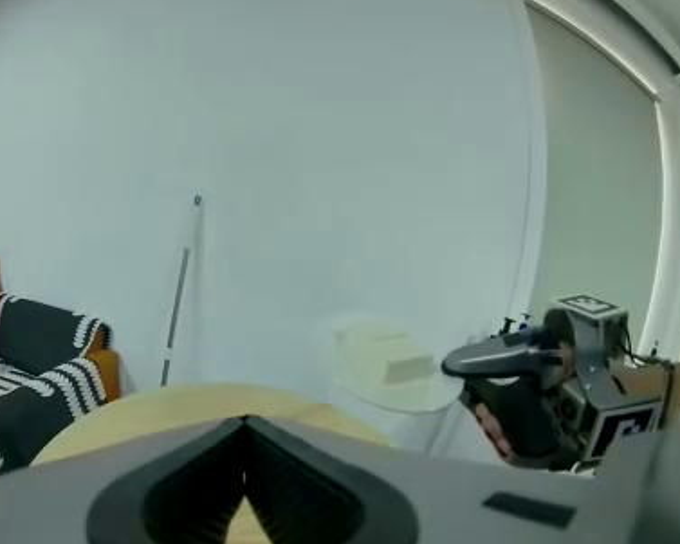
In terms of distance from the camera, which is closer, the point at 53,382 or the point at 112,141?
the point at 53,382

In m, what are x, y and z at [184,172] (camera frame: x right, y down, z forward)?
(-0.485, -0.342, 0.762)

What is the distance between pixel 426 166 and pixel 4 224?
1759 millimetres

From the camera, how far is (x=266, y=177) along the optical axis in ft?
2.666

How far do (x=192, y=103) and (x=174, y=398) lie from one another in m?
0.905

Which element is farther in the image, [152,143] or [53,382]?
[152,143]

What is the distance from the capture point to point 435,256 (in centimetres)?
93.0

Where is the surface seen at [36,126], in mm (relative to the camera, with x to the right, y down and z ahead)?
(-1188, -668, 600)

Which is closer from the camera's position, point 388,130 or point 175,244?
point 175,244

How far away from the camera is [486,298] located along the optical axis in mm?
980

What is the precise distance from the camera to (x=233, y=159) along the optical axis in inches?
31.00

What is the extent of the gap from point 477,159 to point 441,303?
498mm

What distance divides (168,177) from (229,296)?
459 millimetres

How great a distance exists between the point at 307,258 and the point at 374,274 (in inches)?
8.66

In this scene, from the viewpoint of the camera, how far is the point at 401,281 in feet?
3.021

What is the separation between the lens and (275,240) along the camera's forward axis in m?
0.839

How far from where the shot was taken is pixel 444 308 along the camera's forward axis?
959 millimetres

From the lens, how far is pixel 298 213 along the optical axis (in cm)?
84.2

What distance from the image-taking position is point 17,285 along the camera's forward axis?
0.653 m

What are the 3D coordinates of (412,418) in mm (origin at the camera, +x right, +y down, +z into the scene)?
(299, 546, 996)

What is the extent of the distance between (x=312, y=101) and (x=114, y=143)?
0.713m
